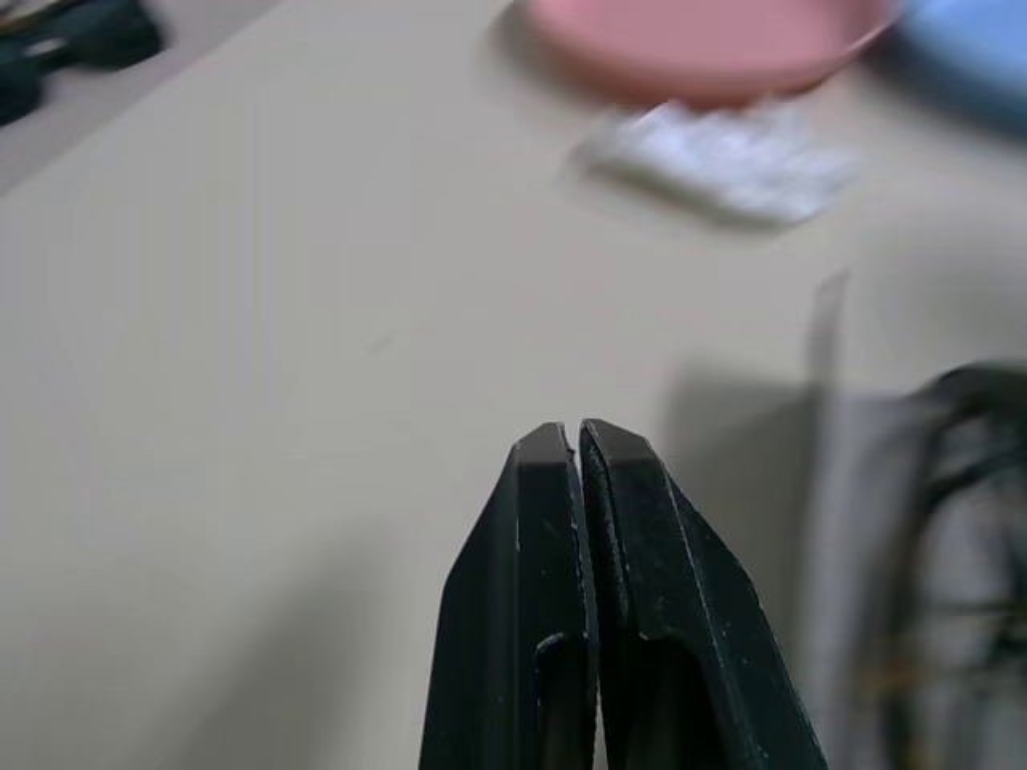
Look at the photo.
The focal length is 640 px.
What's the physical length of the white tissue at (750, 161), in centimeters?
close to 10.4 cm
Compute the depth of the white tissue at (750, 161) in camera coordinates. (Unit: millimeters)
247 mm.
